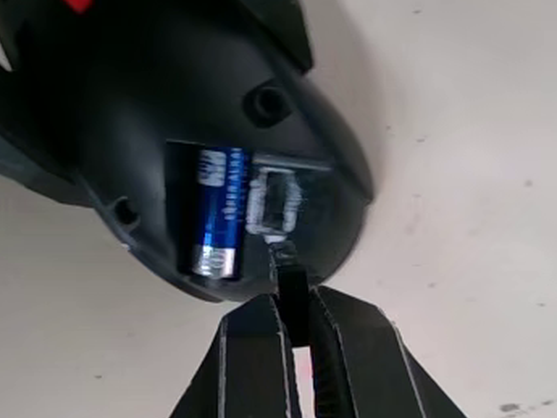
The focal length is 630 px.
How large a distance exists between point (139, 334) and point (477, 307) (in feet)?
0.29

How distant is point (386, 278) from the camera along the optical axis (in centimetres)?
15.6

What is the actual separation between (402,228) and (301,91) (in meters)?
0.04

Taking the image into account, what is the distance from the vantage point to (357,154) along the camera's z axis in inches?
5.68

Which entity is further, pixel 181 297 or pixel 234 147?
pixel 181 297

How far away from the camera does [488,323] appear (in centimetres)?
15.4

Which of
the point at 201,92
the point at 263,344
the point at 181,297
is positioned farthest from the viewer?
the point at 181,297

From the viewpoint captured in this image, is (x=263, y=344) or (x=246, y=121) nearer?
(x=263, y=344)

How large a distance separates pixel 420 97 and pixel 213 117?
0.05 meters

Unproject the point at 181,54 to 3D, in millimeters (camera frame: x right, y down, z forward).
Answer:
(-20, -31, 131)

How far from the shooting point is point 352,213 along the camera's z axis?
0.474ft

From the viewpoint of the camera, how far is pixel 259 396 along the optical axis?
6.8cm

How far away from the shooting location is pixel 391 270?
15.5 centimetres

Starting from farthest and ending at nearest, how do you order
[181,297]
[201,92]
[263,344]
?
[181,297] > [201,92] > [263,344]

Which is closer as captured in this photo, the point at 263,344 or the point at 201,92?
the point at 263,344

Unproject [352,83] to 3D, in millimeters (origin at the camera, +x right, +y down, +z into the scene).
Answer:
(17, -29, 150)

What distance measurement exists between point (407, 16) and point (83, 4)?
0.232ft

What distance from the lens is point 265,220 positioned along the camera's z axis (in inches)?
5.57

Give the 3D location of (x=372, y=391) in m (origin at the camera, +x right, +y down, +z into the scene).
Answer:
(0.010, 0.020, 0.069)

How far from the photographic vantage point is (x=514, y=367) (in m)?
0.15

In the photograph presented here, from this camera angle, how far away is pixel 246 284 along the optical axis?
14.9 centimetres

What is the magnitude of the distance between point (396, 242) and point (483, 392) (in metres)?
0.04

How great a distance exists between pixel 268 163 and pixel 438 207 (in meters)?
0.04
